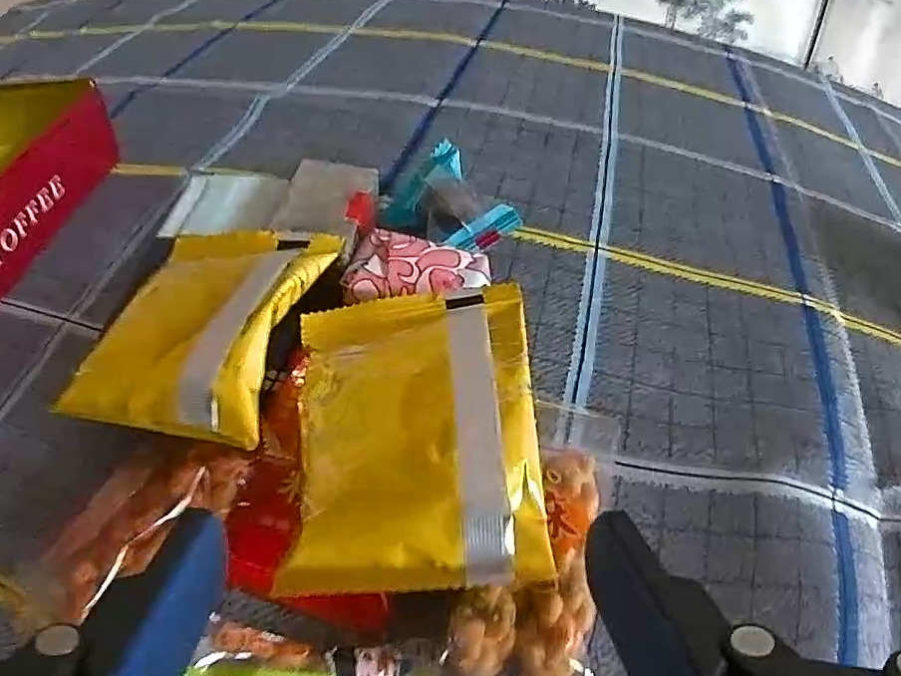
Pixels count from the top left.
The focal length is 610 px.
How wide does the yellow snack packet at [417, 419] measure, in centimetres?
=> approximately 6.4 centimetres
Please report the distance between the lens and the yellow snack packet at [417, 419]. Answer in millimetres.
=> approximately 167 millimetres
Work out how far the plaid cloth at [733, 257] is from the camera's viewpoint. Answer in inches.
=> approximately 10.4 inches
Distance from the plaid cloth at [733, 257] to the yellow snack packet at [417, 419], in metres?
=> approximately 0.194 metres
